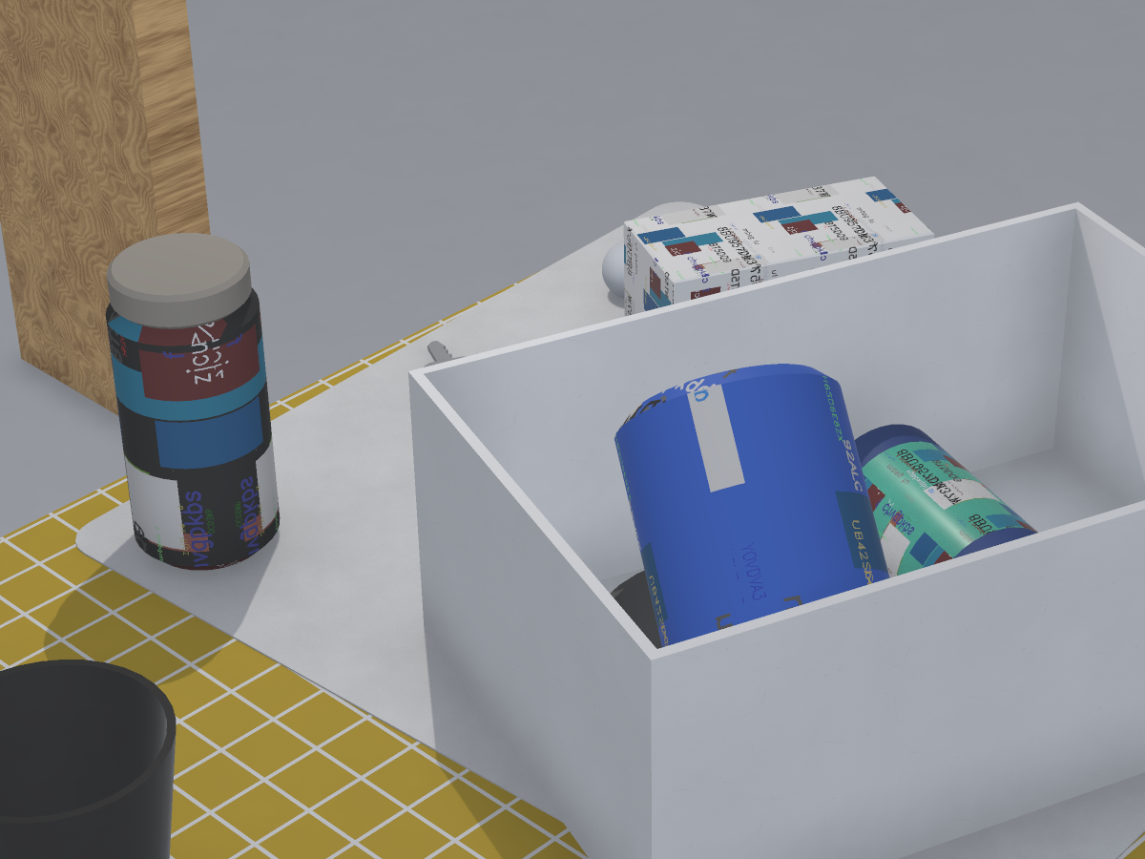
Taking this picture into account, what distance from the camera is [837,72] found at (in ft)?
11.59

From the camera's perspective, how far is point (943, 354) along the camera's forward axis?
3.521 feet

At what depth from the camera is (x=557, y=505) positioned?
1.02m

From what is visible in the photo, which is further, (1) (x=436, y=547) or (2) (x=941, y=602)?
(1) (x=436, y=547)

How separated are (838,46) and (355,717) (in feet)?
8.98

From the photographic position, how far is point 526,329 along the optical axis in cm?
123.2

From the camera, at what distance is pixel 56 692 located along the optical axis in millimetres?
870

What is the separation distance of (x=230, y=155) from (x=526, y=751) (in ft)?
8.15

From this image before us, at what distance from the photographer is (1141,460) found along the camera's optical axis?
106.8cm

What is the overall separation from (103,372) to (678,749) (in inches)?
79.74

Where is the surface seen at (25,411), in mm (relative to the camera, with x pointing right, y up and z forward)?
(-595, 19, 2813)

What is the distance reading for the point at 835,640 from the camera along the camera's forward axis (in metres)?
0.84

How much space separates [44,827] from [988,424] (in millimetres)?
474

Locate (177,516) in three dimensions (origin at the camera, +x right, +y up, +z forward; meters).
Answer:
(-0.160, -0.035, 1.046)

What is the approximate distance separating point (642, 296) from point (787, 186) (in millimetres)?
2103

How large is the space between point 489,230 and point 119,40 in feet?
2.46

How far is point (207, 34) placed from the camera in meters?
3.68

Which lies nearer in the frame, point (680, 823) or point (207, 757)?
point (680, 823)

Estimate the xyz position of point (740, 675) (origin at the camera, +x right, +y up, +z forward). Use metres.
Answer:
(0.054, -0.079, 0.831)

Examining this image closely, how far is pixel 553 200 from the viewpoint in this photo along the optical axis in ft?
10.56
